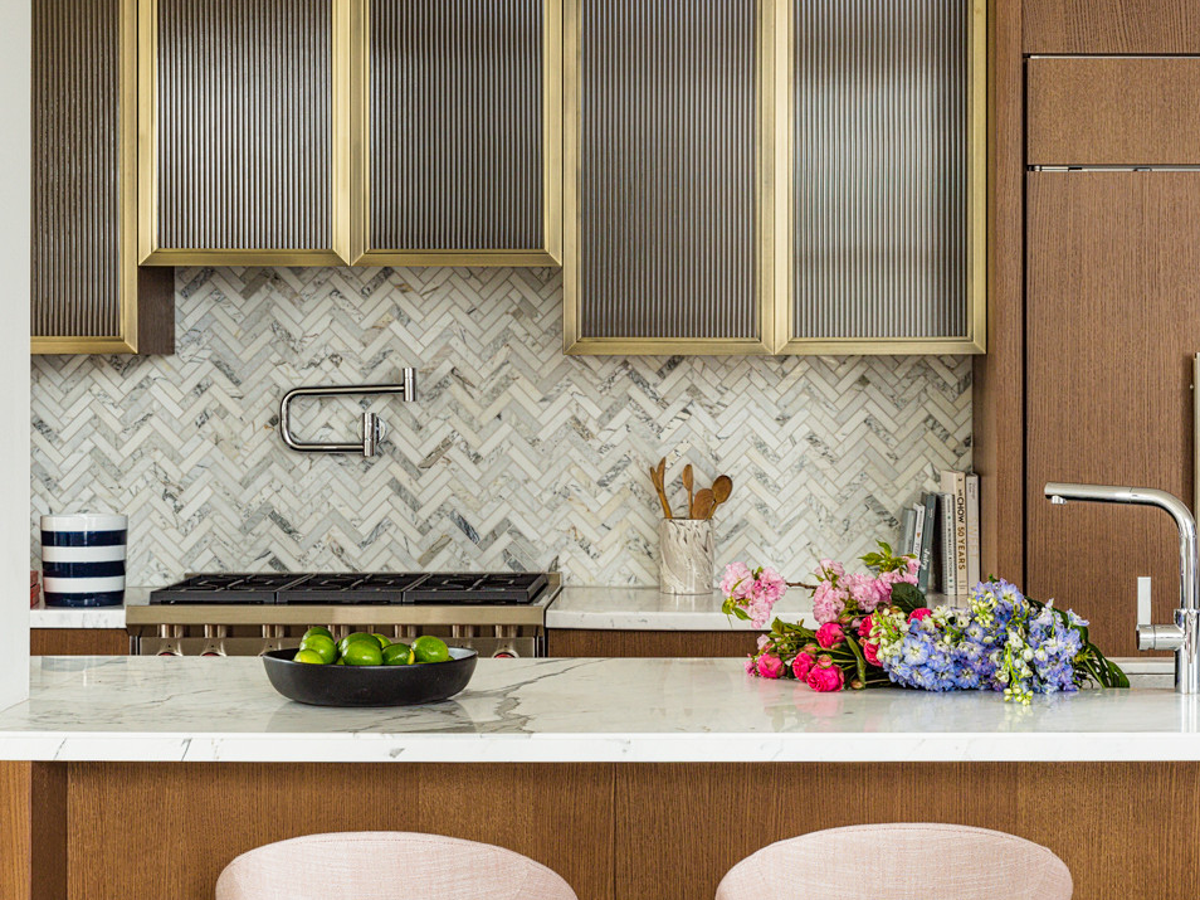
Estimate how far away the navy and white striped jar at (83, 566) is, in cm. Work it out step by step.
Opposite edges: (83, 512), (83, 608)
Physical size ≈ 22.9 cm
Apparent size = 608 - 512 = 96 px
Focal length ≈ 1430 px
Depth = focal length · physical size / apparent size = 1430 · 22.9 / 96 = 341.1 cm
